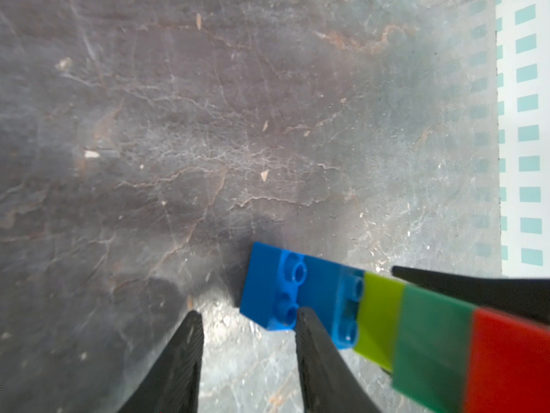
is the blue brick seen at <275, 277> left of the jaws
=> No.
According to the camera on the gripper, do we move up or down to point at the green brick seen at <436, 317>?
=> up
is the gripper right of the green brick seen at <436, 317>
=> No.
